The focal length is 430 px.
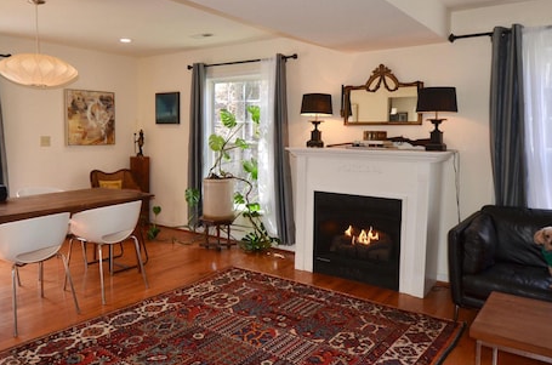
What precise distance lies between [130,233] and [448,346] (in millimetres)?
2523

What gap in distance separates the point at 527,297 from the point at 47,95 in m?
5.28

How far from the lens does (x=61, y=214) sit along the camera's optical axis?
10.3ft

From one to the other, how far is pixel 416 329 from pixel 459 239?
699 millimetres

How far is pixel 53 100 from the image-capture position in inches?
206

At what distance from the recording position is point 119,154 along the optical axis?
20.2 feet

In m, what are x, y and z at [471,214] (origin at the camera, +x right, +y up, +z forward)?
(1.72, -0.27, 4.01)

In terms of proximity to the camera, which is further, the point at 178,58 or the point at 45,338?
the point at 178,58

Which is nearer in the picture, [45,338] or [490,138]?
[45,338]

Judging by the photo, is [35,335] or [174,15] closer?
[35,335]

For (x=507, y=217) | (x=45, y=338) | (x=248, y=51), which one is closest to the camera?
(x=45, y=338)

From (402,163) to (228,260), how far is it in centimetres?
206

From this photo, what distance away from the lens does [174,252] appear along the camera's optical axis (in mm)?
4904

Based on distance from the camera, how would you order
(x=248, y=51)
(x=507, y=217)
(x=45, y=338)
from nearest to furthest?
(x=45, y=338)
(x=507, y=217)
(x=248, y=51)

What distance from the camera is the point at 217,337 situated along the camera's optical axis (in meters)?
2.90

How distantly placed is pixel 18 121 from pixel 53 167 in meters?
0.72

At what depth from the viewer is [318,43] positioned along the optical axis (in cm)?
380

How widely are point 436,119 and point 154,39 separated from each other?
3.21m

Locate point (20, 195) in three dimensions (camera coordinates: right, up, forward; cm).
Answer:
(-244, -13, 397)

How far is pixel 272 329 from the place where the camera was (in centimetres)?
305

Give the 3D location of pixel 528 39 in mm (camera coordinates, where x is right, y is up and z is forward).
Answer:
(2006, 1149, 3572)

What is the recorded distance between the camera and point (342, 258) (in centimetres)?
419

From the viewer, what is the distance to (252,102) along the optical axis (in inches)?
206
